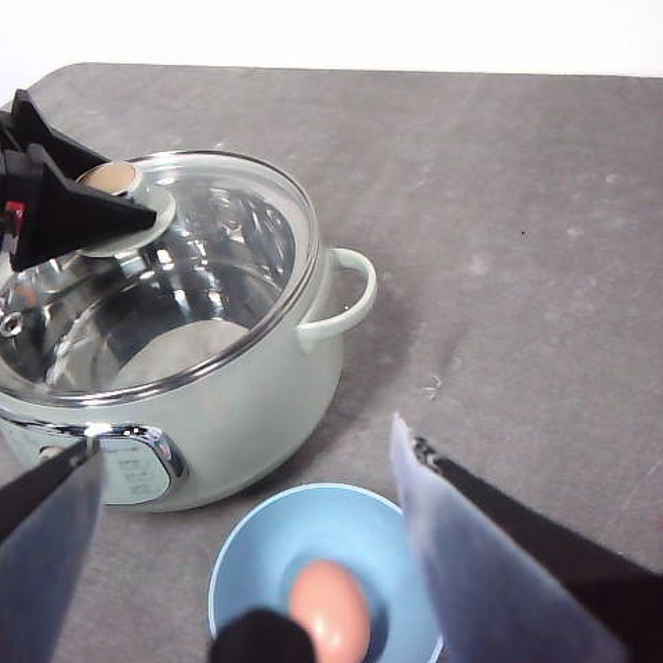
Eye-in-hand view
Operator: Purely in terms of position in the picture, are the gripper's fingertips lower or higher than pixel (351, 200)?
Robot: lower
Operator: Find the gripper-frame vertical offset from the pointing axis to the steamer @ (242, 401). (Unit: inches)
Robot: 3.6 inches down
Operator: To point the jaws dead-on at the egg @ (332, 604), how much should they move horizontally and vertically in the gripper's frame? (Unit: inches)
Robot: 1.6 inches to the right and 7.0 inches down
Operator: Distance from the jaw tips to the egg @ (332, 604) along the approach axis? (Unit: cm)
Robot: 13.5 centimetres
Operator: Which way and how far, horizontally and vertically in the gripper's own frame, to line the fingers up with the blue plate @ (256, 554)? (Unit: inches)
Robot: 0.1 inches to the right and 6.8 inches down
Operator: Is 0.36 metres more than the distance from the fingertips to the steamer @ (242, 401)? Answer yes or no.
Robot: yes
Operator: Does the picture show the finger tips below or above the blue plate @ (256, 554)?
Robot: above
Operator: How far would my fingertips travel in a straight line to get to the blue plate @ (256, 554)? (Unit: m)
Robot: 0.241 metres
